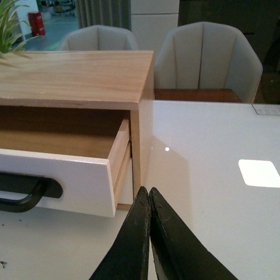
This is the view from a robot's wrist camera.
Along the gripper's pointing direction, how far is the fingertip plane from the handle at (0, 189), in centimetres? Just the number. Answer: 11.8
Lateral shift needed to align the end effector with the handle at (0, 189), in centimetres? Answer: 14.9 left
